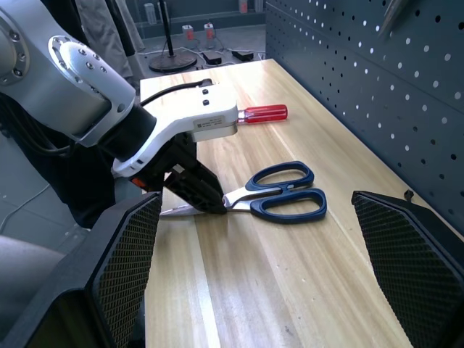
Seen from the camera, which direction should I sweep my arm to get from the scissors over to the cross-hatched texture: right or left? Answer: right
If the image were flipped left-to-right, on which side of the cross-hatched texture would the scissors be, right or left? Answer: right
